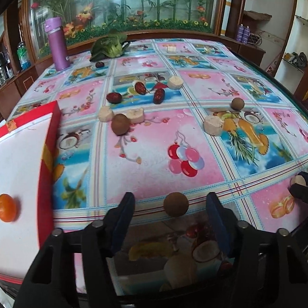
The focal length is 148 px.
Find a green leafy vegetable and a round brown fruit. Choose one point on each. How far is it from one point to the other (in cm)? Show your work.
Green leafy vegetable: at (110, 47), depth ≈ 32.8 cm
Round brown fruit: at (176, 204), depth ≈ 11.5 cm
Difference across the image ≈ 42.0 cm
Depth difference = 32.8 − 11.5 = 21.3 cm
Straight-line distance = √(difference across the image² + depth difference²) = √(42.0² + 21.3²) = 47.1 cm
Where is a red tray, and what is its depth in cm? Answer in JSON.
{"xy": [48, 149], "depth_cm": 13.7}
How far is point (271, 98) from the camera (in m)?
0.286
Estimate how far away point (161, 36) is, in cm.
96.5
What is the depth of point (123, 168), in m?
0.152
